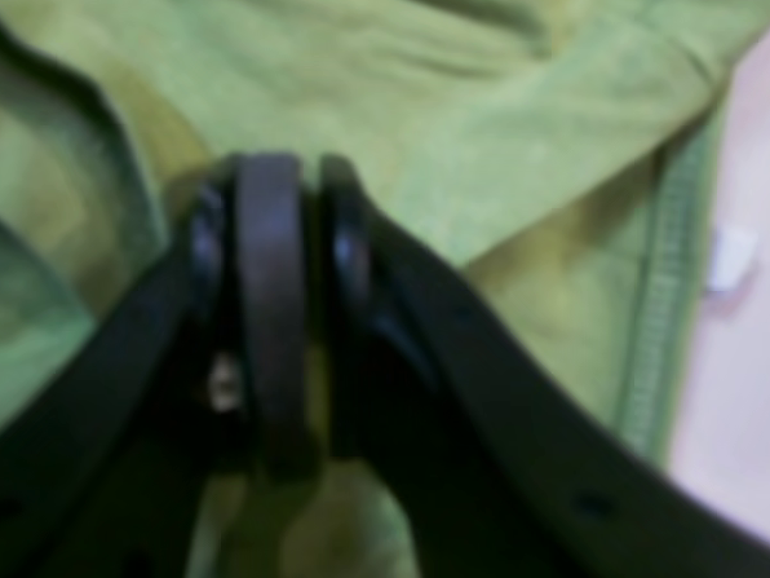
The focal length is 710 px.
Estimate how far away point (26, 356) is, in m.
0.114
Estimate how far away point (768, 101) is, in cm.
13.1
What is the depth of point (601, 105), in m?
0.115
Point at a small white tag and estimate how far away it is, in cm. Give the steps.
Pixel: (731, 238)
Edge pixels: (728, 292), (737, 228)
Size in the image = √((737 - 728)² + (292 - 228)²) = 65 px
Physical size ≈ 1.2 cm
Distance = focal length × physical size / size in the image = 710 × 1.2 / 65 = 13.1 cm
